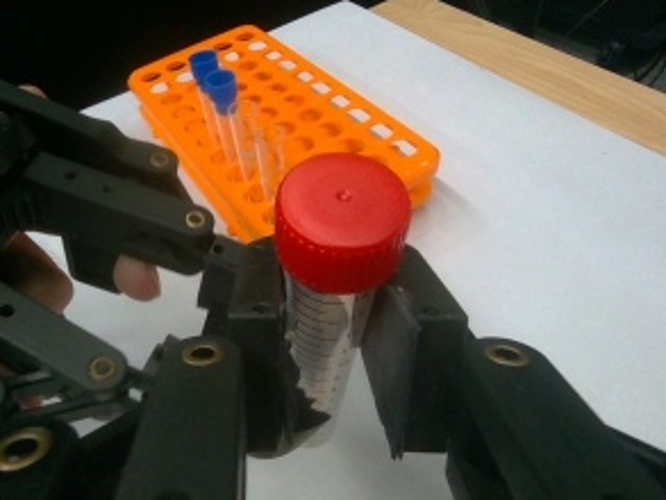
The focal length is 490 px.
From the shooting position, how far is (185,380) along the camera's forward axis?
0.210ft

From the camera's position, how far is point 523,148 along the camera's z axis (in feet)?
1.218

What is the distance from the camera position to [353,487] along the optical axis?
0.745 ft

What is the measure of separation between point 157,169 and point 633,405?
24.1 cm

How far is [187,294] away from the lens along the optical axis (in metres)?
0.301

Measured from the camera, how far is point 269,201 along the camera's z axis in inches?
11.06

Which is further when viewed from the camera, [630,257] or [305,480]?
[630,257]

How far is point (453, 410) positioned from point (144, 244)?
0.301ft

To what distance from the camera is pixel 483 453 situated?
70 mm

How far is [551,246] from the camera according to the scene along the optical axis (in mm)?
312

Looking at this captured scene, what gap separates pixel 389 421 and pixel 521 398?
28 millimetres

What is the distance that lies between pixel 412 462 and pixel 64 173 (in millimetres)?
195

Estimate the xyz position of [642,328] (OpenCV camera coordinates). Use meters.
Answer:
(0.159, 0.041, 0.275)

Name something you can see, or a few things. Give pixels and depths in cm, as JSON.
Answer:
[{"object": "red cap", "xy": [342, 221], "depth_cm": 7.7}]

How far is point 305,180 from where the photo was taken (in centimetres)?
8.1

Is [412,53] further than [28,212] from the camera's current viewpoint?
Yes

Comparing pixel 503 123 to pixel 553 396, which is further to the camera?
pixel 503 123

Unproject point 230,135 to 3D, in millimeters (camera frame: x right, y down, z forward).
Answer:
(-57, -64, 271)
